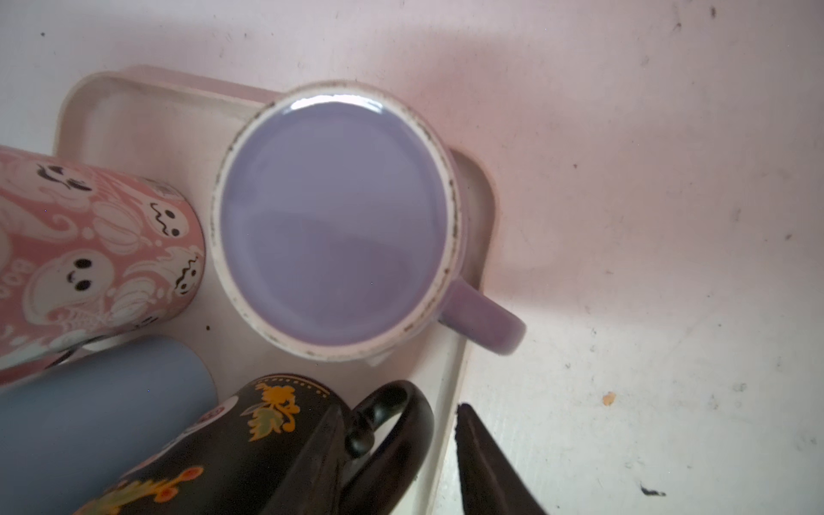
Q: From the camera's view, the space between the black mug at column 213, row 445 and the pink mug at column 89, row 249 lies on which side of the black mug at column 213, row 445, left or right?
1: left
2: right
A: 1
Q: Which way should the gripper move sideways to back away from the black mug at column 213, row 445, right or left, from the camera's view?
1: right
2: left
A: 1
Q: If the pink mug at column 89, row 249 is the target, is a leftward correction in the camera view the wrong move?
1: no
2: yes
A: 1
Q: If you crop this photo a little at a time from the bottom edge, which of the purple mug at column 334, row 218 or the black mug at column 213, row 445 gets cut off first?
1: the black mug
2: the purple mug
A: 1
